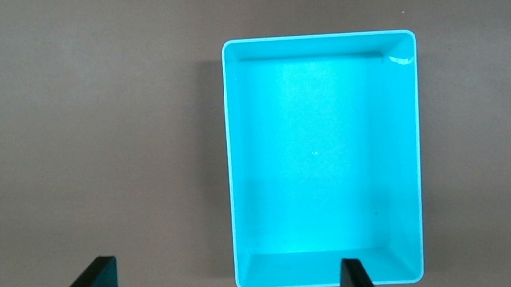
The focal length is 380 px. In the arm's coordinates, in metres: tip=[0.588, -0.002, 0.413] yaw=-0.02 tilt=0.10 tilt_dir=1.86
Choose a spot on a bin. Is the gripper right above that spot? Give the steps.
Bin: pixel (322, 157)
Where the gripper would land: (256, 163)
Error right in the picture ≈ 0.099 m
Error up in the picture ≈ 0.007 m
Picture right, in the arm's axes = (cos(yaw), sin(yaw)) = (cos(-0.02), sin(-0.02)) = (1.000, -0.020)
Picture up, in the arm's axes = (-sin(yaw), cos(yaw)) = (0.020, 1.000)
Move = error right × picture right + error up × picture up = 0.099 × (1.000, -0.020) + 0.007 × (0.020, 1.000) = (0.099, 0.005) m
Target = tip + move = (0.588, -0.002) + (0.099, 0.005) = (0.687, 0.003) m
Distance to move = √(0.099² + 0.005²) = 0.099 m
Lined up (within 0.02 m)? 0.099 ≥ 0.02, so no
